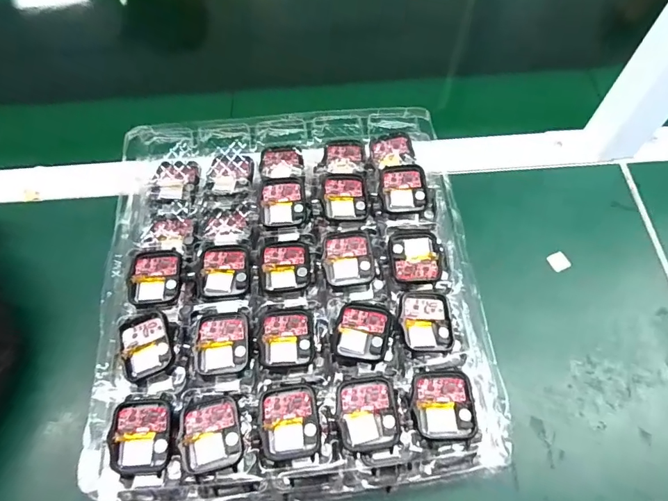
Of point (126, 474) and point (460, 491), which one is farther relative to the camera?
point (460, 491)

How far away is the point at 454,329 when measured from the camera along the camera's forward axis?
1.041 ft

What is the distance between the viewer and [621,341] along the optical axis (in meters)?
0.366

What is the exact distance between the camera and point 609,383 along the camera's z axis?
35.3cm

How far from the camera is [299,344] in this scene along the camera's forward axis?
1.015ft

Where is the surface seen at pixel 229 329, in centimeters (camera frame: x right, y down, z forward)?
(-7.4, 5.5, 31.3)

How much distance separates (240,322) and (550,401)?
24.9cm

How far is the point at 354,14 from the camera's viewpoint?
61.3 cm

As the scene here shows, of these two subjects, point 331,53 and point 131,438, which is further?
point 331,53

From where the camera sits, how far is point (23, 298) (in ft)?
1.243

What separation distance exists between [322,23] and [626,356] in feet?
1.716

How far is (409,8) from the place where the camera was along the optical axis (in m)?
0.646

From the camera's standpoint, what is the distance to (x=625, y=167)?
0.436 meters

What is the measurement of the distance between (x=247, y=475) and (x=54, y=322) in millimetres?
231

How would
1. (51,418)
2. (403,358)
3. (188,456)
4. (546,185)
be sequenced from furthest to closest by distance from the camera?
(546,185) → (51,418) → (403,358) → (188,456)

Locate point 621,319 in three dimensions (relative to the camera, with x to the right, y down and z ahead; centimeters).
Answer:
(24.3, 5.9, 37.3)

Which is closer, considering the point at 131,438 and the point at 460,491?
the point at 131,438

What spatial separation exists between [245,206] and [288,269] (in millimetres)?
72

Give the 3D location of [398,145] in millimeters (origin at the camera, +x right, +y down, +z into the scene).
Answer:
(58, -93, 394)

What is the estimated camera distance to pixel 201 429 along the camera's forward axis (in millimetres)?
282

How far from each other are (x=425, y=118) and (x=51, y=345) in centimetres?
37.7

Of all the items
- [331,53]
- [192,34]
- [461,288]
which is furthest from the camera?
[192,34]

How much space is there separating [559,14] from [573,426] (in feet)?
1.899
